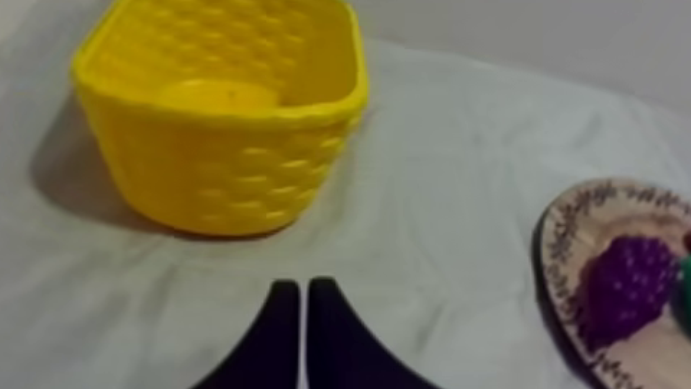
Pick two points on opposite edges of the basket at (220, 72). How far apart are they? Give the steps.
Actual span: about 17.2 cm
Edges: (79, 102), (364, 102)
Span in the image = 364 - 79 = 285 px
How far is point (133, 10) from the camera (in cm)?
43.6
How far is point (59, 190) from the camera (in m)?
0.40
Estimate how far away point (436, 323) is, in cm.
35.1
